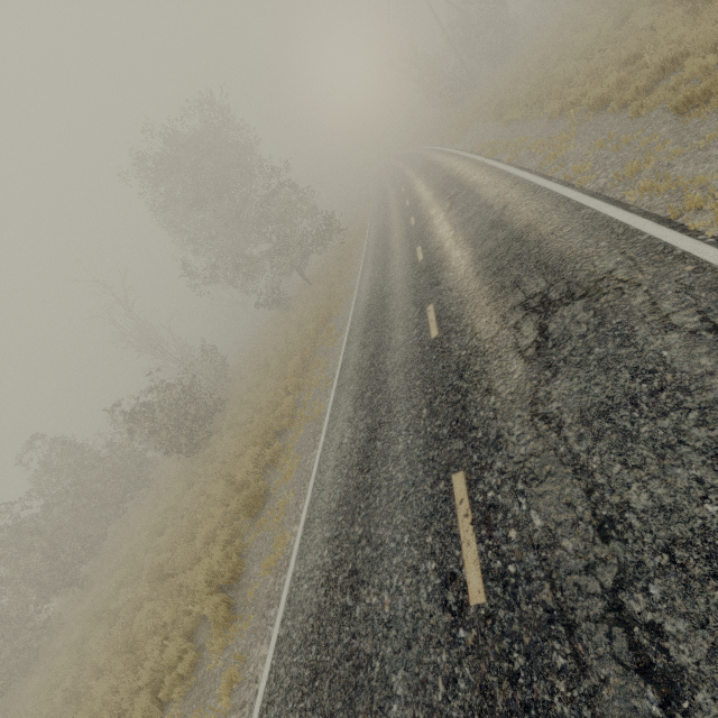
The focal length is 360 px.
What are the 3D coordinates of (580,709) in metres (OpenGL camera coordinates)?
(1.51, -2.39, -2.45)

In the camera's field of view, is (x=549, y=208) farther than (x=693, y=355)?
Yes

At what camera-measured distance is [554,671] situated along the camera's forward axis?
2670mm

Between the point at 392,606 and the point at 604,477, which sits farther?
the point at 392,606

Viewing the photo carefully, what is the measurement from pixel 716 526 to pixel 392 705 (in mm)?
3154

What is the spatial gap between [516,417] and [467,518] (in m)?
1.38

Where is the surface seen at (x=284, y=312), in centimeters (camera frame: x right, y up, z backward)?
(-632, 394, -3039)

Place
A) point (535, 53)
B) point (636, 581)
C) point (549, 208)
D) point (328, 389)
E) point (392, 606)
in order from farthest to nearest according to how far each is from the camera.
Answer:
1. point (535, 53)
2. point (328, 389)
3. point (549, 208)
4. point (392, 606)
5. point (636, 581)

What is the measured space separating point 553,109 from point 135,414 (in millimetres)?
21147

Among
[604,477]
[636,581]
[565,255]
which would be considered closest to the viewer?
[636,581]

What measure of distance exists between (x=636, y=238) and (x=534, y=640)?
17.2ft

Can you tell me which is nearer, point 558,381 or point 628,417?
point 628,417

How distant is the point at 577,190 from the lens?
24.2ft

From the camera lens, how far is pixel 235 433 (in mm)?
15102

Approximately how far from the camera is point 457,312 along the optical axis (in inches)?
295

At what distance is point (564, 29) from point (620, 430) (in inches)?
1008

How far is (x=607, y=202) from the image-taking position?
6.30m

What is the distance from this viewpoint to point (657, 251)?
4684 millimetres

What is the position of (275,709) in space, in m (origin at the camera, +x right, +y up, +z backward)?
(-1.04, -4.37, -4.47)

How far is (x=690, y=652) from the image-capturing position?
88.9 inches

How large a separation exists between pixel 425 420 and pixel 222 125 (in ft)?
83.5

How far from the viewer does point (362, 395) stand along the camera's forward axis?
27.5 feet

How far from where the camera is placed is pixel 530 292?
19.9 ft
